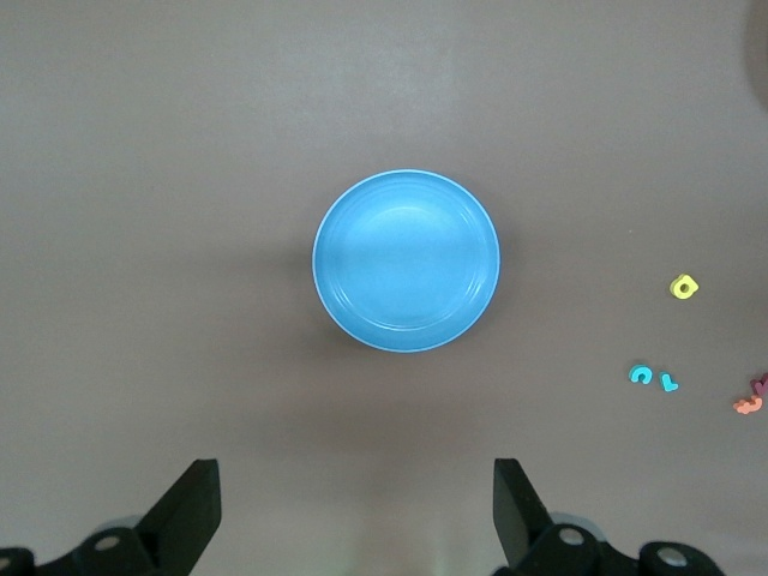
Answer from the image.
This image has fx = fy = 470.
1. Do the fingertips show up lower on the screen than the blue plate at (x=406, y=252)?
Yes
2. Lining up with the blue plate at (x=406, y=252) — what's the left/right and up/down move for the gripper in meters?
Right: 0.030 metres / up: 0.076 metres
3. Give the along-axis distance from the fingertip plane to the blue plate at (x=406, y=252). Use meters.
0.353 metres
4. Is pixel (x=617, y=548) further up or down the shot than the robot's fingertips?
Down
